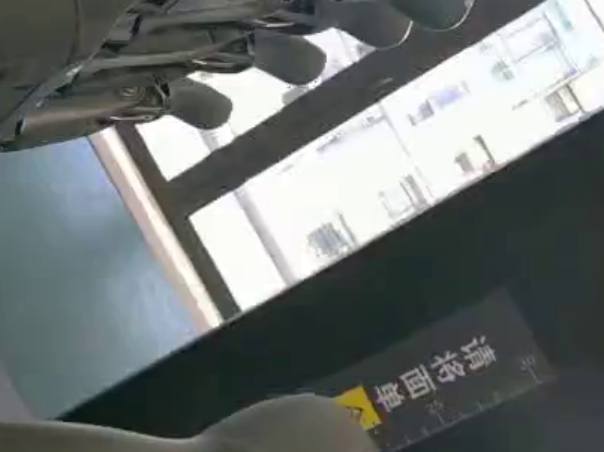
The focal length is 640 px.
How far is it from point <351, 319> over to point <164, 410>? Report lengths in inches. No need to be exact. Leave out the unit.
4
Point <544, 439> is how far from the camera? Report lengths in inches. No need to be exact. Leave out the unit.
11
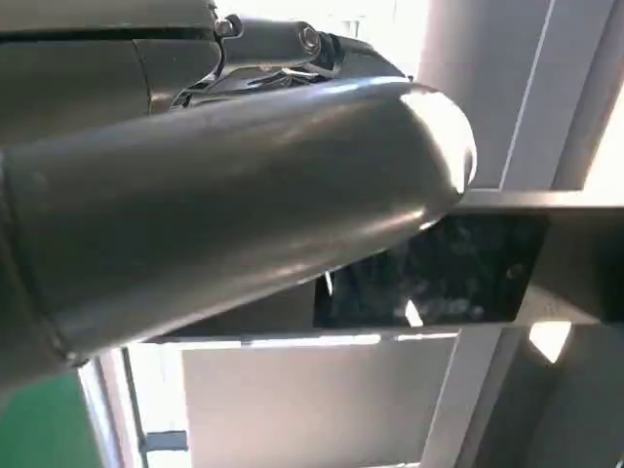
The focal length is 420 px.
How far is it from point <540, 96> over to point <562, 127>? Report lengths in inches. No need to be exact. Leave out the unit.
7
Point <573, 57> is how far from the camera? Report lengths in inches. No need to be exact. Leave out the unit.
69
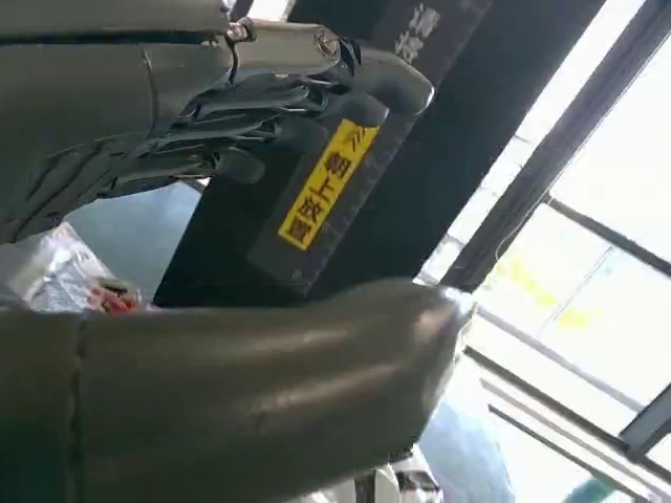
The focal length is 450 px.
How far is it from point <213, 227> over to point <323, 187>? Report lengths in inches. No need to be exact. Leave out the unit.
3
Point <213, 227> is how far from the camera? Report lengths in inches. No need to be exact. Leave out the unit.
10
